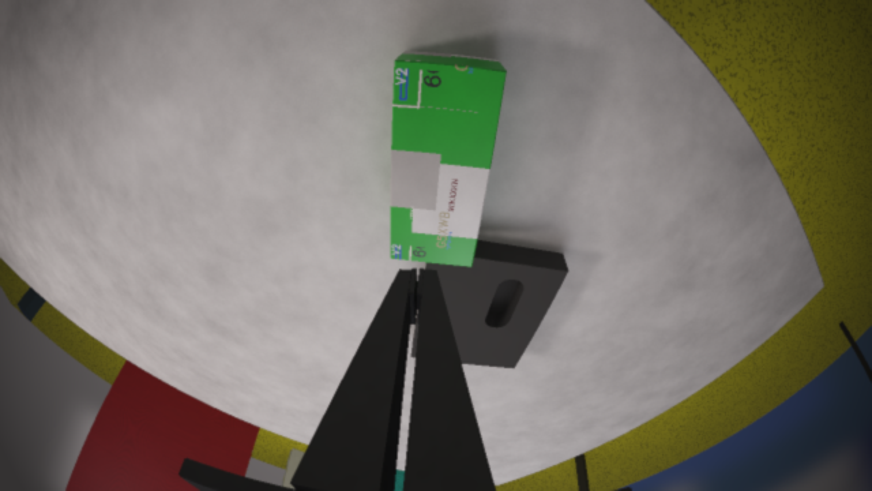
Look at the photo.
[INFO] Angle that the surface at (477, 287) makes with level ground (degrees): 0°
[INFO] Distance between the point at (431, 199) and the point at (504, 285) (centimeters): 12 cm
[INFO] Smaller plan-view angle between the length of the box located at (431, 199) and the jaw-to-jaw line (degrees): 85°
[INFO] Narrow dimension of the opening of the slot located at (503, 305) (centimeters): 2 cm
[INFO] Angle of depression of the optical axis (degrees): 52°
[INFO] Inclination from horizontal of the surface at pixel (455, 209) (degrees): 0°
